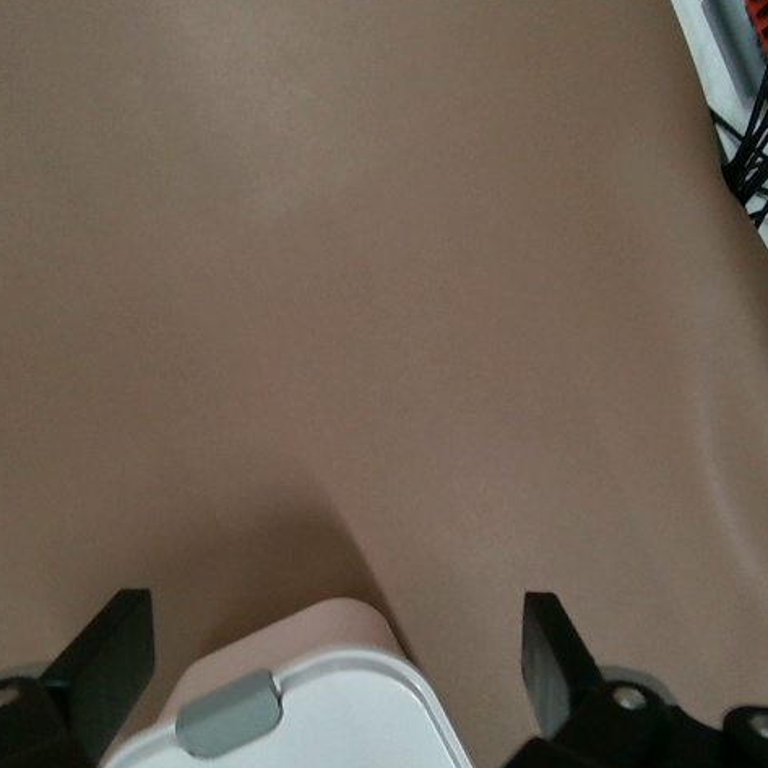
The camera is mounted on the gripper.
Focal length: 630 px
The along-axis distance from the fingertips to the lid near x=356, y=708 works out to 21.4cm.
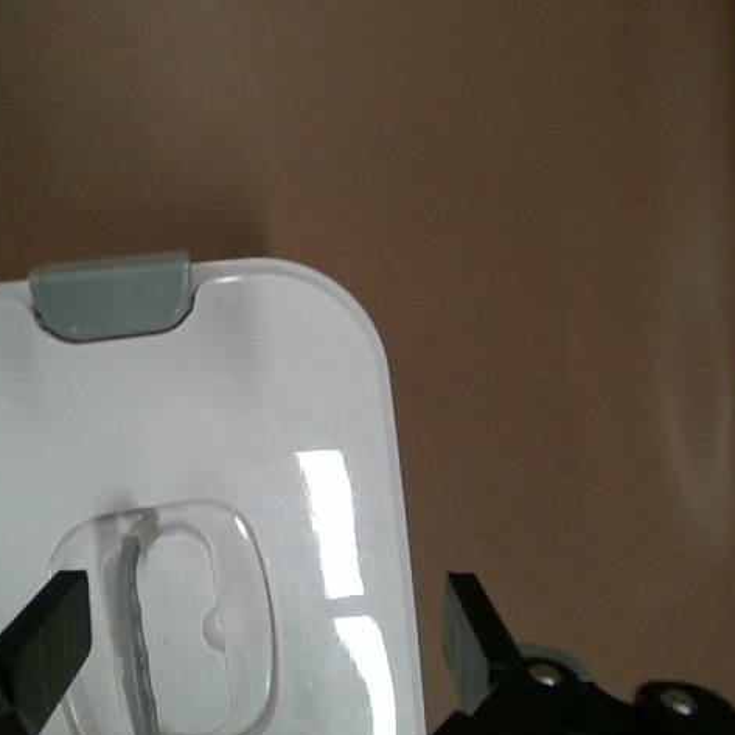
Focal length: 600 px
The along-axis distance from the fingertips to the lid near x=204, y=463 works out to 10.2cm.
